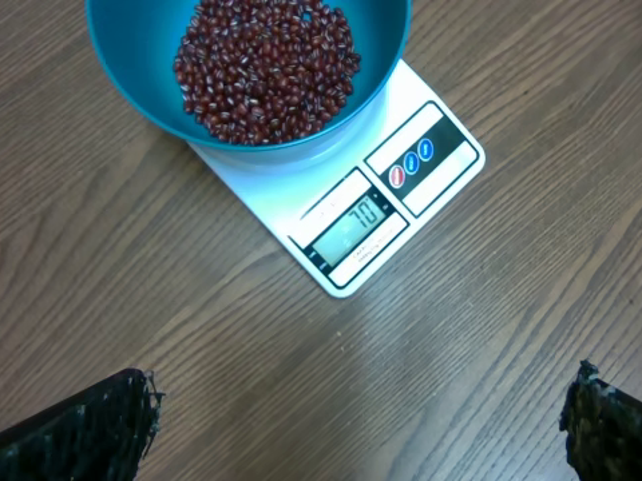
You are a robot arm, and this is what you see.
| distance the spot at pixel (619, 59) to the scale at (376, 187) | 0.231 m. |
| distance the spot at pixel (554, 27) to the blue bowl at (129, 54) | 0.311 m. |
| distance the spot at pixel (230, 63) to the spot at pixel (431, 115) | 0.139 m. |
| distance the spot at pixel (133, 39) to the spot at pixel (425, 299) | 0.246 m. |
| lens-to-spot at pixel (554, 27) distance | 0.330 m. |
